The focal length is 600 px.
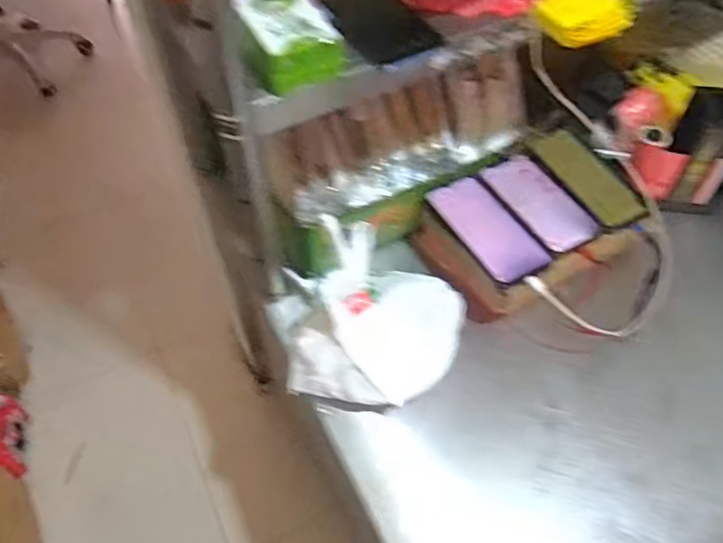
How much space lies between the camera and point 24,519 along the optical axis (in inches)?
49.58

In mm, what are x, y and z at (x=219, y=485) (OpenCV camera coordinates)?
(-337, 508, 1420)

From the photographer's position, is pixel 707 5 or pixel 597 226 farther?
pixel 707 5

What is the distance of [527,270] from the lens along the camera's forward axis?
0.66 meters

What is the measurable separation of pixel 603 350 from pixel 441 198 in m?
0.26

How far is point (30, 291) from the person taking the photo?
5.559 ft

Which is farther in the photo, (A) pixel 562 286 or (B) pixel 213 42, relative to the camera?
(A) pixel 562 286

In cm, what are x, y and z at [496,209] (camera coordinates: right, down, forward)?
(15.9, -7.4, 70.7)

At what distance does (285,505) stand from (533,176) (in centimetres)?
101.9

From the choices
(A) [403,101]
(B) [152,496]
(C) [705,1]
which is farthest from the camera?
(B) [152,496]

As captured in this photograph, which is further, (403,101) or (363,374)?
(403,101)

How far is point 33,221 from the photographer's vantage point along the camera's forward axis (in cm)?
170.6

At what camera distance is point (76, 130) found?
1661mm

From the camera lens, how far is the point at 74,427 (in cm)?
137.9

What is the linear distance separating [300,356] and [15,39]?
184.8 cm

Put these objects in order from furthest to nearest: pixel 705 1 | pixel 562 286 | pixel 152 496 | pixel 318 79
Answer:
pixel 152 496 → pixel 705 1 → pixel 562 286 → pixel 318 79

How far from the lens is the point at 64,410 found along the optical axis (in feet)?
4.55

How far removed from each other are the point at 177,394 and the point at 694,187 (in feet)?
3.91

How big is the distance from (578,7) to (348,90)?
246 mm

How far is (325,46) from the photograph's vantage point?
1.665 ft

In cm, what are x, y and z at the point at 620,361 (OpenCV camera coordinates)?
(30.2, 10.5, 70.4)

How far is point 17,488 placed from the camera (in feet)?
4.20

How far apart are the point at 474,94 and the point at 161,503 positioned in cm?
113.0
